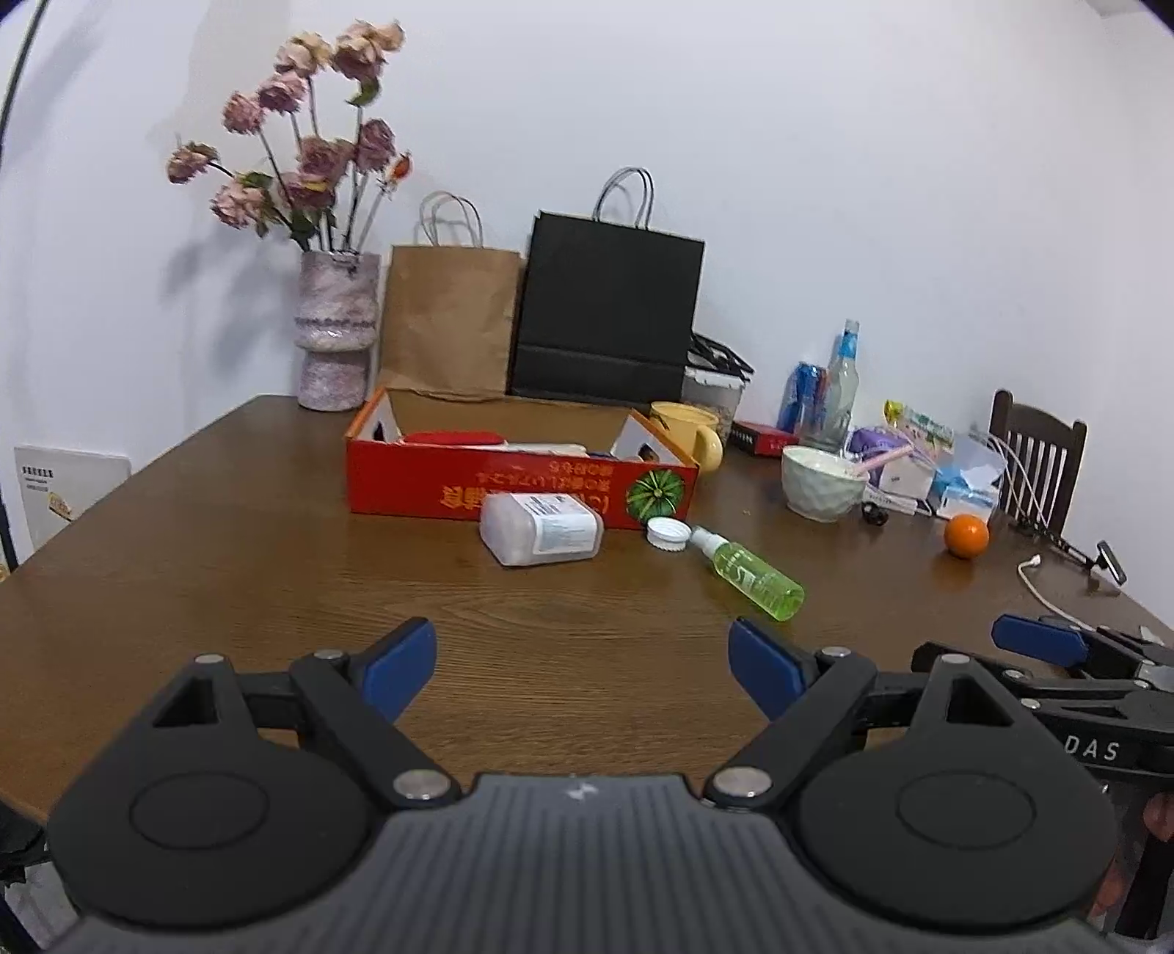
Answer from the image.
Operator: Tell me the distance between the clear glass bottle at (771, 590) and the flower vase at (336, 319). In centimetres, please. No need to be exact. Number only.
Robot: 66
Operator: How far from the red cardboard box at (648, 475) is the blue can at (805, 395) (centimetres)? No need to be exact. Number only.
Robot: 54
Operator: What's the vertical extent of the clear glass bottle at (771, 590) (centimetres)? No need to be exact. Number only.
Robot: 3
